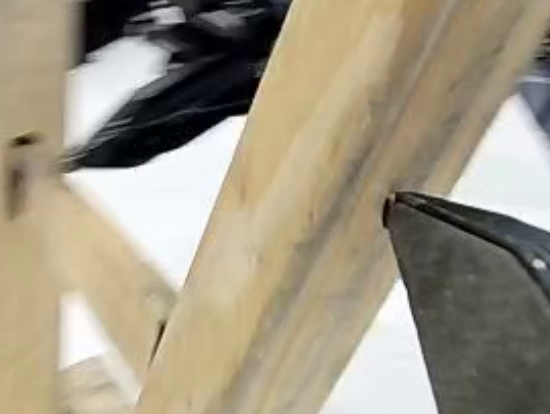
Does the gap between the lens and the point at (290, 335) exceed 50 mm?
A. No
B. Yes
B
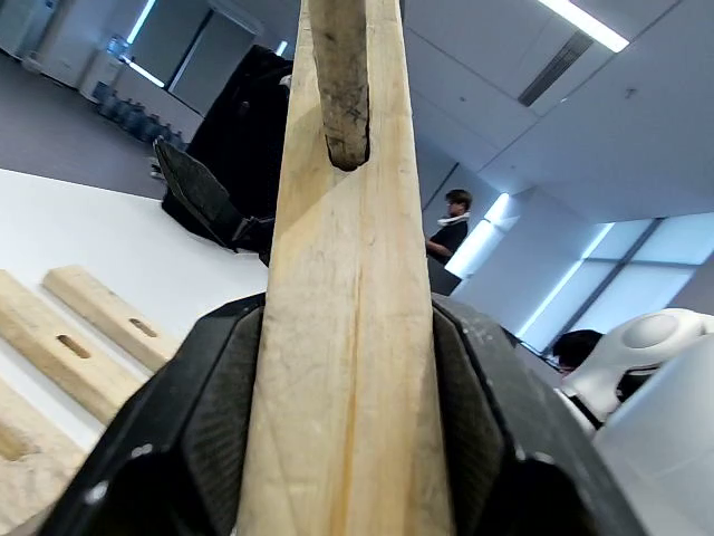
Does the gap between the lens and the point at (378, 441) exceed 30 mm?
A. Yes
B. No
A
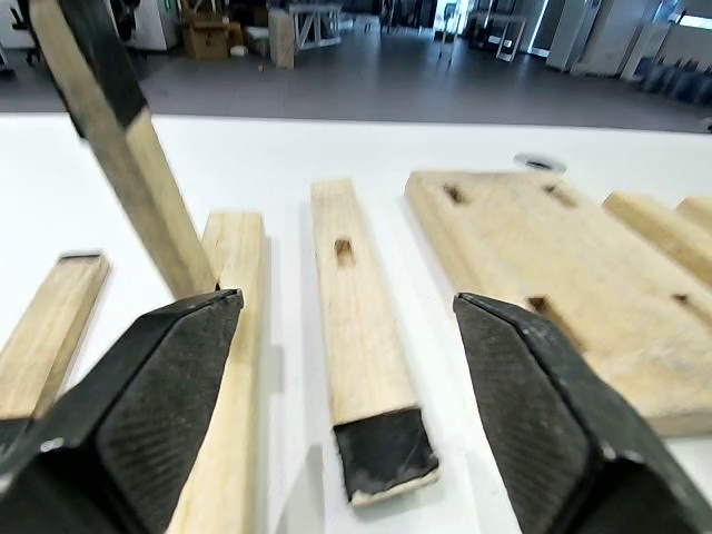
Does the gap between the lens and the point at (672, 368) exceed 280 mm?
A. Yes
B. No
B
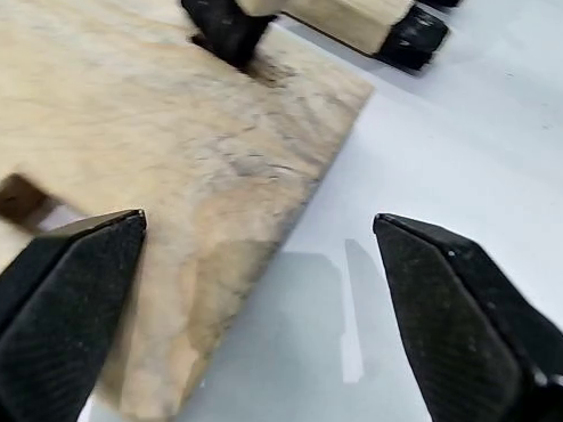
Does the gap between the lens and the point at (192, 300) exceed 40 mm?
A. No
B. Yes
B
